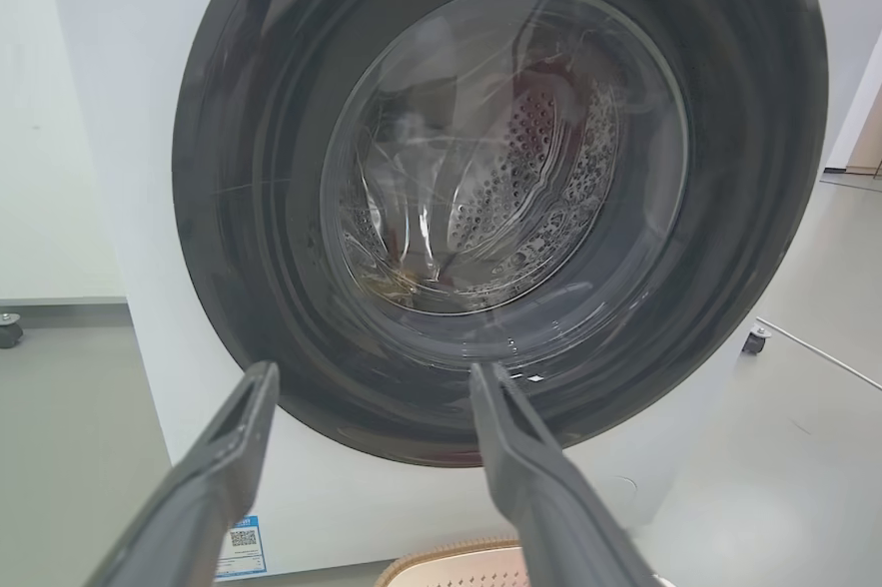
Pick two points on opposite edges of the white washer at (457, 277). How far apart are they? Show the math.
Real size ~ 56.6 cm
Edge pixels: (124, 277), (769, 277)
Size in pixels = 769 - 124 = 645 px
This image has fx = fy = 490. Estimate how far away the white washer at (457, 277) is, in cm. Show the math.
Depth = focal length * real size / size in pixels = 490 * 56.6 / 645 = 43.0 cm
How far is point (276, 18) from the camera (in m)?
0.29
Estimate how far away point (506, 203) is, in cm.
44.0
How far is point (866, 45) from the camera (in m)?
0.35
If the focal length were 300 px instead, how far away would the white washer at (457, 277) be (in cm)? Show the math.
Depth = focal length * real size / size in pixels = 300 * 56.6 / 645 = 26.3 cm
